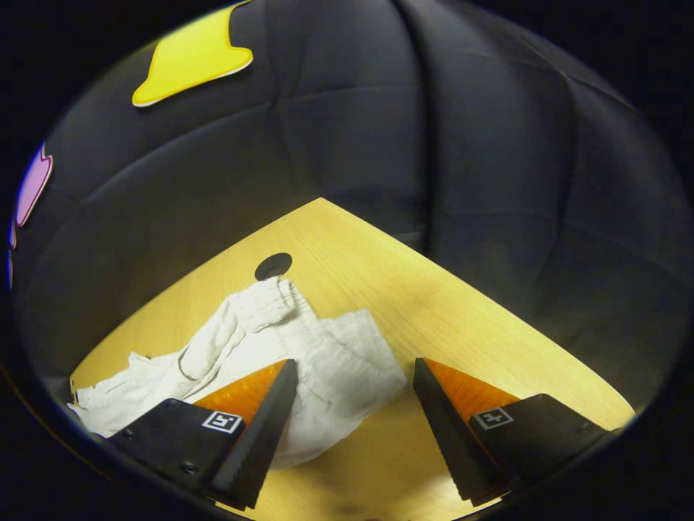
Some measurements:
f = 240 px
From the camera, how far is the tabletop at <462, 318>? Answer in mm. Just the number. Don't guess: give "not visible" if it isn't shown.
155
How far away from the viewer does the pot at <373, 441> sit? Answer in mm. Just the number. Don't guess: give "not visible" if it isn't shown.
not visible
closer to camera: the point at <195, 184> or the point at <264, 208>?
point at <195, 184>
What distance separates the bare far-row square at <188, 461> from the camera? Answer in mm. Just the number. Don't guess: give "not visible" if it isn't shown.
not visible
